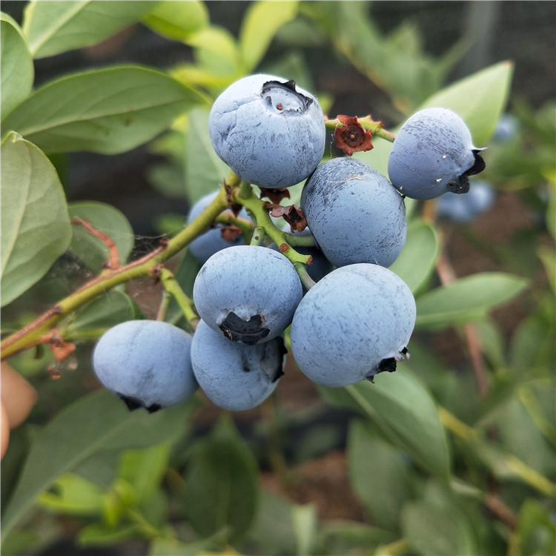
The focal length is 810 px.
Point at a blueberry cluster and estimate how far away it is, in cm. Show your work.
Pixel: (268, 282)
Opposite edges: (153, 410), (422, 110)
Apparent span = sqrt((422 - 153)^2 + (410 - 110)^2) = 403 px
True span ≈ 5.2 cm
Distance from the camera = focal length * true span / apparent span = 810 * 5.2 / 403 = 10.5 cm
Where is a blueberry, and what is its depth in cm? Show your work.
Pixel: (353, 325)
Opposite edges: (302, 371), (402, 280)
Apparent span = sqrt((402 - 302)^2 + (371 - 280)^2) = 135 px
True span ≈ 1.7 cm
Distance from the camera = focal length * true span / apparent span = 810 * 1.7 / 135 = 10.2 cm
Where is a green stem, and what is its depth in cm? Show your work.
Pixel: (267, 222)
Opposite edges: (236, 189), (305, 264)
Apparent span = sqrt((305 - 236)^2 + (264 - 189)^2) = 102 px
True span ≈ 1.4 cm
Distance from the camera = focal length * true span / apparent span = 810 * 1.4 / 102 = 11.1 cm
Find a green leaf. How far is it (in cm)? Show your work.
Pixel: (400, 415)
Opposite edges: (319, 387), (449, 455)
Apparent span = sqrt((449 - 319)^2 + (455 - 387)^2) = 147 px
True span ≈ 2.5 cm
Distance from the camera = focal length * true span / apparent span = 810 * 2.5 / 147 = 13.8 cm
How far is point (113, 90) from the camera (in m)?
0.130
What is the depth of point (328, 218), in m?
0.105
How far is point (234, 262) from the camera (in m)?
0.100
